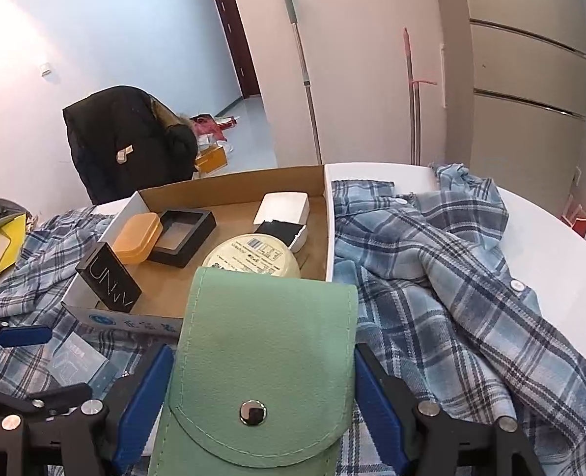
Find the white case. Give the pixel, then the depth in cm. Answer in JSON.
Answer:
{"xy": [283, 208], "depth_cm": 29.2}

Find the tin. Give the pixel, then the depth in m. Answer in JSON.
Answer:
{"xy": [256, 257], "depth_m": 0.210}

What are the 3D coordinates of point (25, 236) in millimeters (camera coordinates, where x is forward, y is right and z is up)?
(428, -529, 21)

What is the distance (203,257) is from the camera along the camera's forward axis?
29.0 cm

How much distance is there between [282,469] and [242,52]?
14.768 ft

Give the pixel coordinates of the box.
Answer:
[323, 228]

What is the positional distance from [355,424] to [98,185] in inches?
62.40

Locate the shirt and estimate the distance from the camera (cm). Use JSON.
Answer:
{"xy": [455, 294], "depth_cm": 18.8}

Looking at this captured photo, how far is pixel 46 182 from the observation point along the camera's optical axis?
1.392 meters

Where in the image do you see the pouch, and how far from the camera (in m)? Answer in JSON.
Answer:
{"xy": [263, 382], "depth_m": 0.096}

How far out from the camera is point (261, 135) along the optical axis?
269.5 centimetres

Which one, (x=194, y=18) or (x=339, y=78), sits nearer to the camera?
(x=339, y=78)

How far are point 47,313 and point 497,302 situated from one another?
1.382 ft

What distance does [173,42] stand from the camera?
2.497 meters

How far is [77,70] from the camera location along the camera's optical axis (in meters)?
1.490

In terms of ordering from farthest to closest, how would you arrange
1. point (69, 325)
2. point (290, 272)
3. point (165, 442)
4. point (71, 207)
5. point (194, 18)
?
point (194, 18), point (71, 207), point (69, 325), point (290, 272), point (165, 442)

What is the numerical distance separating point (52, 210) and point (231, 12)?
3514mm

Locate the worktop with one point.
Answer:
(553,235)

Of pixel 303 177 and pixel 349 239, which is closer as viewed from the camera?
pixel 349 239

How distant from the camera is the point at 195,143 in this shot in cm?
137.9

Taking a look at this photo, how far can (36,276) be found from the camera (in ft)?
1.004

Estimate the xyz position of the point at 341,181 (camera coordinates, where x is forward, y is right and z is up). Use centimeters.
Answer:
(36.5, 6.0, 7.0)

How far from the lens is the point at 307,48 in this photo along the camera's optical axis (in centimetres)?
125.1
